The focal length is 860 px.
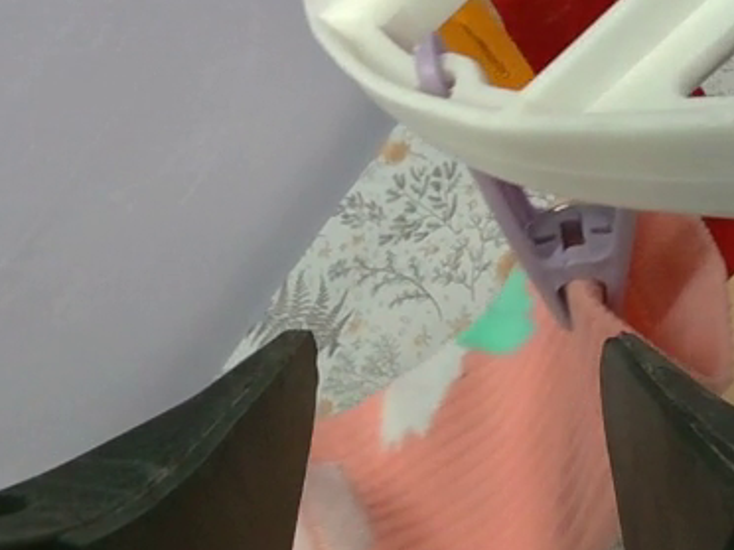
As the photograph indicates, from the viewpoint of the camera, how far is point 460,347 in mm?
249

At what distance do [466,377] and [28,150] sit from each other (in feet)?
2.007

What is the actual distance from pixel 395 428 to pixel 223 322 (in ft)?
2.239

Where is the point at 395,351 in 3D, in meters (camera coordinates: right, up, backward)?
(0.026, -0.065, -0.728)

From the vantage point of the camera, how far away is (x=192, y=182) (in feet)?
2.739

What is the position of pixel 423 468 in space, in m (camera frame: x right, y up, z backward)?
(0.016, -0.051, -0.227)

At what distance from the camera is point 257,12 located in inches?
31.99

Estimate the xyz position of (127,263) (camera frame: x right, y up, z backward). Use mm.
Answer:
(-221, 12, -826)

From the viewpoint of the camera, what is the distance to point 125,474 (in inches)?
3.45

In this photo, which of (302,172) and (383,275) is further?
(302,172)

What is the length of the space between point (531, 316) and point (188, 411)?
0.129 meters

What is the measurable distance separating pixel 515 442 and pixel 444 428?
0.83 inches

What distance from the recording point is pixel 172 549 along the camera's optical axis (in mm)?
81

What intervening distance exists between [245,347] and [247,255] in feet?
0.330

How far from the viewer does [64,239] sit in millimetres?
785

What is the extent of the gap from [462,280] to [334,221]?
0.633 feet

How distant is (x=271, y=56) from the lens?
2.743 ft

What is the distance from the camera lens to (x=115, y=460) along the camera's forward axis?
9.3cm

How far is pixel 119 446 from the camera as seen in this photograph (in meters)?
0.096
